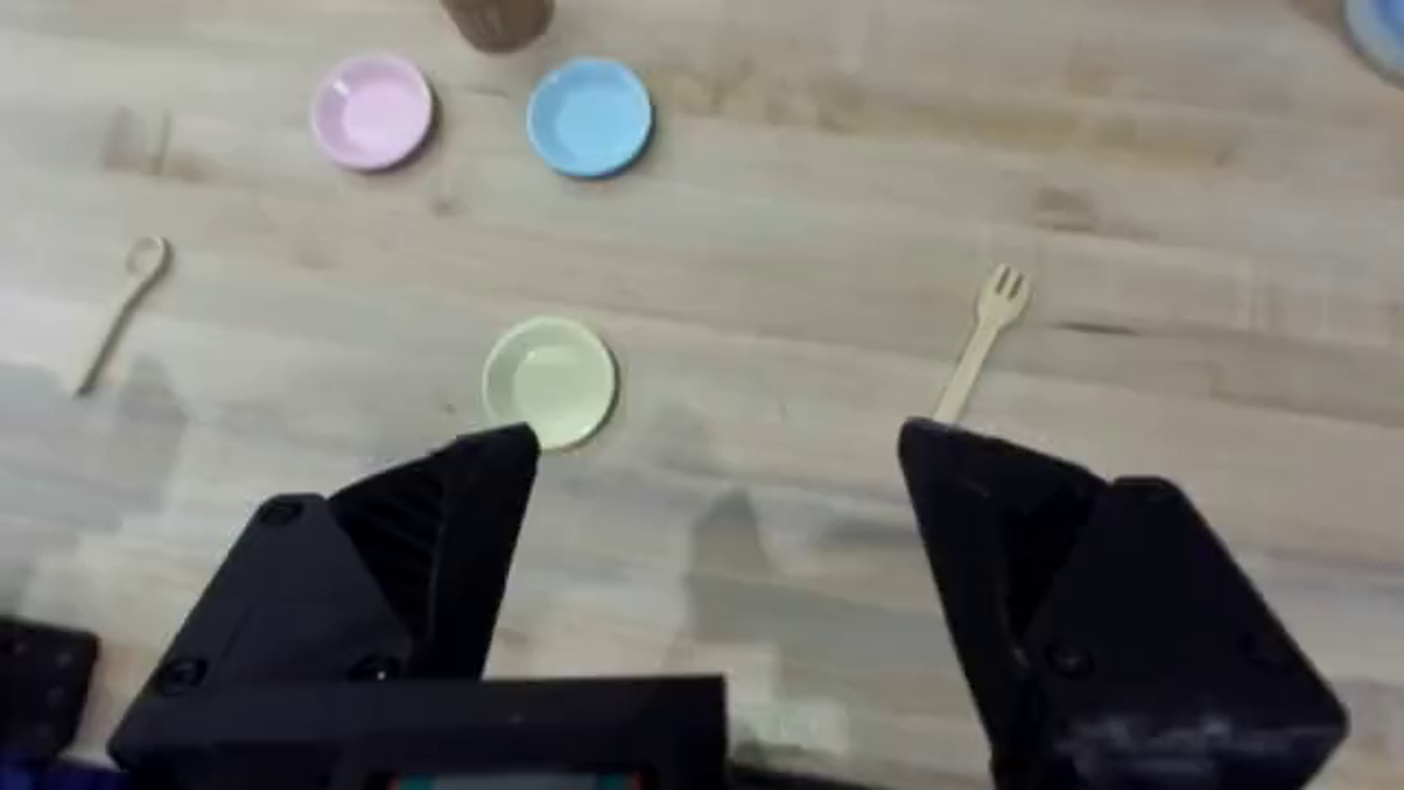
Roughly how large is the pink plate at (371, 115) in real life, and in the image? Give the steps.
Real size ~ 8.1 cm
Opposite edges: (312, 114), (433, 114)
Size in pixels = 433 - 312 = 121 px
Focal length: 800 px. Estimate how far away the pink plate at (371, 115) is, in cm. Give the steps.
Depth = focal length * real size / size in pixels = 800 * 8.1 / 121 = 53.6 cm
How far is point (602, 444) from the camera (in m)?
0.476
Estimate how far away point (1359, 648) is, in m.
0.430
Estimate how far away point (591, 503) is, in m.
0.470
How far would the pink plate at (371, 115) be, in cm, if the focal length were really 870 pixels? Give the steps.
Depth = focal length * real size / size in pixels = 870 * 8.1 / 121 = 58.2 cm
